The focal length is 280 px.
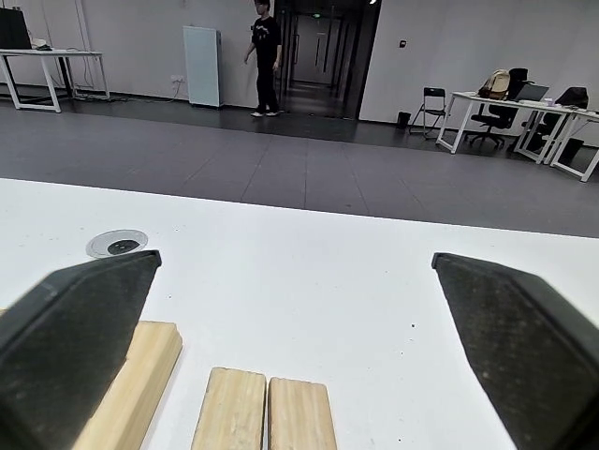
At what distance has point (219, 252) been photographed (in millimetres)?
338

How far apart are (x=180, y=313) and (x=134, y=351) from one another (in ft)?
0.223

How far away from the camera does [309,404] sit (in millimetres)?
174

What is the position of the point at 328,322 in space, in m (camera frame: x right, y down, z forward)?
(0.029, 0.075, 0.266)

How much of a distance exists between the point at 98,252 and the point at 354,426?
1.010 ft

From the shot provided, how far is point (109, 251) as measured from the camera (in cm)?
31.9

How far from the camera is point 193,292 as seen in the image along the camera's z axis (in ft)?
0.918

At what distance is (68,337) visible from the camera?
0.057m

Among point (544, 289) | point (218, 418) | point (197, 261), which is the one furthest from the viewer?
point (197, 261)

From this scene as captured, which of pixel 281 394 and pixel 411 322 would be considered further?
pixel 411 322

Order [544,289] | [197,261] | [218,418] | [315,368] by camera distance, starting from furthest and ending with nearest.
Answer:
[197,261]
[315,368]
[218,418]
[544,289]

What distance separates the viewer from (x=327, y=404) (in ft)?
0.577

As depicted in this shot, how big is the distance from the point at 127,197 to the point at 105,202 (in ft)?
0.098

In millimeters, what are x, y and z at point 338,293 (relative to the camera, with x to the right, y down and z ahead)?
(42, 55, 299)

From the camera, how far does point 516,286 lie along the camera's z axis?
62 millimetres

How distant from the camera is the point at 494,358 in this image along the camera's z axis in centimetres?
6.7

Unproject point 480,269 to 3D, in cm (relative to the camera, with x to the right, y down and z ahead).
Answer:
(4.7, 0.7, 7.3)

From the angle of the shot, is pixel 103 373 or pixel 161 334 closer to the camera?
pixel 103 373

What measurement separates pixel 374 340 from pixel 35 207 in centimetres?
46.4

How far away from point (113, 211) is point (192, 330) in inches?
9.92

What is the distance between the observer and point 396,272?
1.116ft

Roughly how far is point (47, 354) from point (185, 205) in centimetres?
39.9

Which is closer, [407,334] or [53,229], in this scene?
[407,334]
